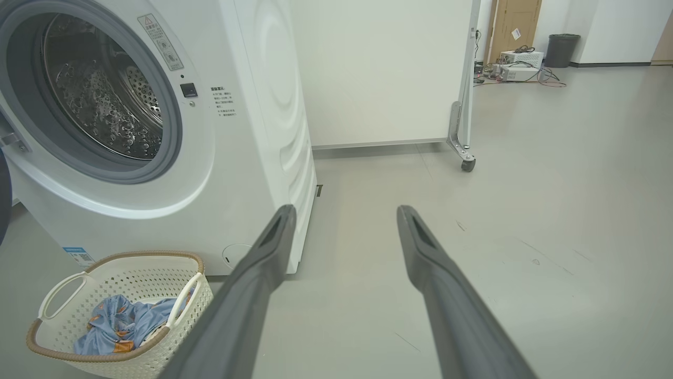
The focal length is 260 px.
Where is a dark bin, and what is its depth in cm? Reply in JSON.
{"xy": [561, 50], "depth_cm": 223.8}
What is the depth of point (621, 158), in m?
0.972
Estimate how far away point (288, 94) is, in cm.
66.1
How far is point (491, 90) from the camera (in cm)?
192.1
